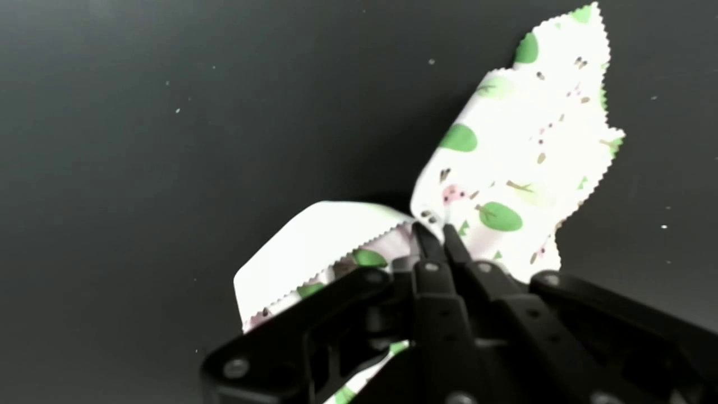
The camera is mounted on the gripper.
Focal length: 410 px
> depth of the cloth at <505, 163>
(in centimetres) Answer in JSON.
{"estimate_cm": 17.5}
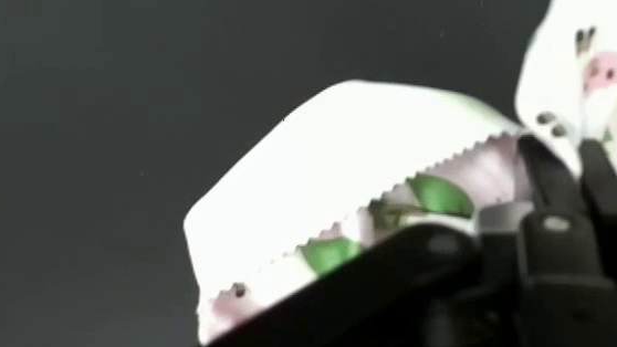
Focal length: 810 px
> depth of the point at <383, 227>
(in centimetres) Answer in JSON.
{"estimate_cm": 18.0}
